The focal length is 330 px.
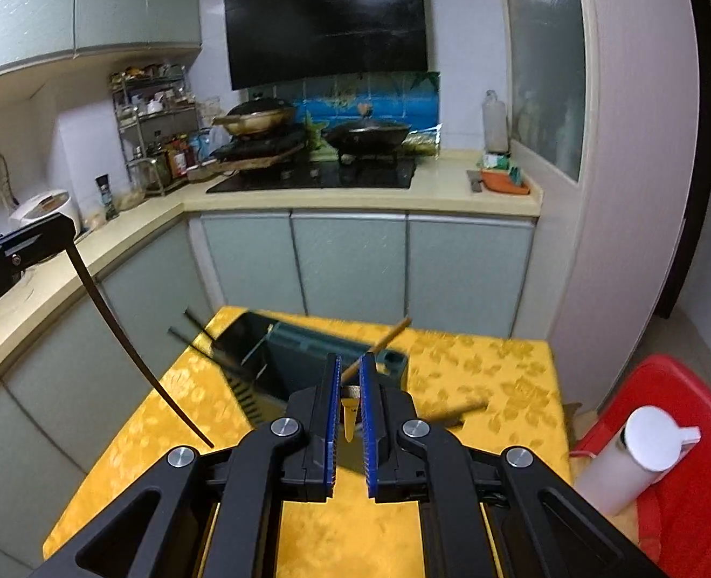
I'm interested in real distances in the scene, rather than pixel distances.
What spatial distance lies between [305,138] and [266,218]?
51.6 centimetres

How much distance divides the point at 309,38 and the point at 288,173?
0.589 m

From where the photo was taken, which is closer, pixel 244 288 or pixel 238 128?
pixel 238 128

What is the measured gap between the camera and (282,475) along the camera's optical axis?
6.5 centimetres

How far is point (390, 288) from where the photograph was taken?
3.562ft

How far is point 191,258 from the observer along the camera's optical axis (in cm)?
117.7

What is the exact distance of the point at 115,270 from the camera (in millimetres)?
804

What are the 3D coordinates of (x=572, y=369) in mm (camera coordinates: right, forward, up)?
(610, 771, -229)

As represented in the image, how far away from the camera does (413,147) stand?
4.360 ft

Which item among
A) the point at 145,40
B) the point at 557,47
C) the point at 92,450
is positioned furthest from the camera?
the point at 145,40

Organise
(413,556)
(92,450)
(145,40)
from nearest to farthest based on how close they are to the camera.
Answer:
(413,556) → (92,450) → (145,40)

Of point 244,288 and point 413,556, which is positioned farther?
point 244,288

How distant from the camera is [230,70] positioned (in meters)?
1.145

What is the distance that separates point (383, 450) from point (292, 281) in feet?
3.653

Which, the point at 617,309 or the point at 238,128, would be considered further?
the point at 238,128

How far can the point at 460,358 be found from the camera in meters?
0.522

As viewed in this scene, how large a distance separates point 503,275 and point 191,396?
0.906 meters

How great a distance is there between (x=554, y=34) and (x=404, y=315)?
3.286 feet

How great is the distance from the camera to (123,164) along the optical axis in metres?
1.113

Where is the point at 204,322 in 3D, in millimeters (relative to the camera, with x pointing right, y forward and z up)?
(-635, 1290, -141)

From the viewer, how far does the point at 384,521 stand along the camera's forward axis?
31.2 cm

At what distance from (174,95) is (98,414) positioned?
136.9 cm

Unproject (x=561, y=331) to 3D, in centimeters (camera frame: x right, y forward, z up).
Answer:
(51.7, 71.5, -10.9)
